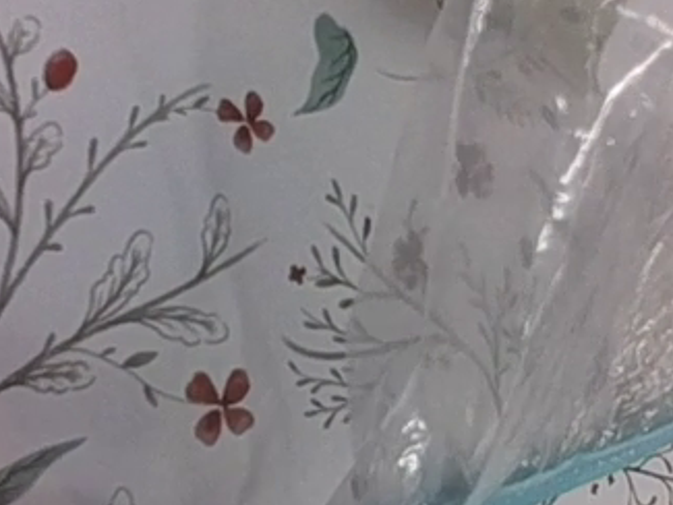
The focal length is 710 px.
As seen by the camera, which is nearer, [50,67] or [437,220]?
[50,67]

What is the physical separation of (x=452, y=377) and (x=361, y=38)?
0.082 meters

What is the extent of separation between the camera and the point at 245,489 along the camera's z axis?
4.81 inches

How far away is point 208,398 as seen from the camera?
0.398 feet

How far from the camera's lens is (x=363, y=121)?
15.7 centimetres

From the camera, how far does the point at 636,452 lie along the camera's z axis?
211 mm

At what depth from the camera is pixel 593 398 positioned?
7.67 inches

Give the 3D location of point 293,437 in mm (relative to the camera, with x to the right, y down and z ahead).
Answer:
(-8, 35, 131)

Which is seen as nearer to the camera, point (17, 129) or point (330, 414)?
point (17, 129)

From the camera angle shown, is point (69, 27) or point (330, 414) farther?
point (330, 414)

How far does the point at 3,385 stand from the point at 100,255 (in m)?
0.027

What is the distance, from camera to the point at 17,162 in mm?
106

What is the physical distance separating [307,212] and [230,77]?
0.102 feet

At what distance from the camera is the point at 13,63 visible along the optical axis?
10.7 centimetres

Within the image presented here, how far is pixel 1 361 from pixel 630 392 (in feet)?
0.611

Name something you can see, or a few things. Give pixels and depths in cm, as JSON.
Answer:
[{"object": "zipper", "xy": [558, 485], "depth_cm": 18.0}]

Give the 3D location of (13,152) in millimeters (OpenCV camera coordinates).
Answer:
(-52, -16, 106)

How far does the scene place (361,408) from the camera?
0.469 ft
